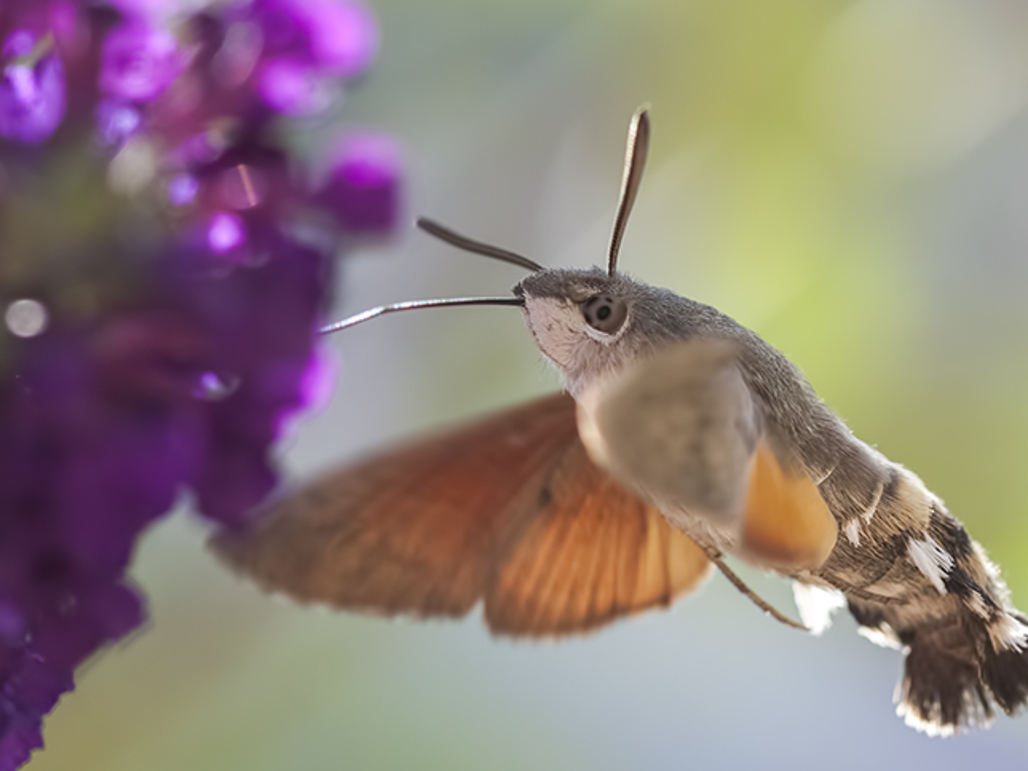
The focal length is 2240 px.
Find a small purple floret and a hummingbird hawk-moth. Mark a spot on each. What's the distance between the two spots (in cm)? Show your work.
Small purple floret: at (27, 91), depth ≈ 10.1 cm
Hummingbird hawk-moth: at (655, 500), depth ≈ 11.0 cm
Difference across the image ≈ 3.5 cm
Depth difference = 11.0 - 10.1 = 0.9 cm
Straight-line distance = √(difference across the image² + depth difference²) = √(3.5² + 0.9²) = 3.6 cm
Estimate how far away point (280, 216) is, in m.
0.100
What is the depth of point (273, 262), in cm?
9.8
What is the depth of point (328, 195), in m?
0.101
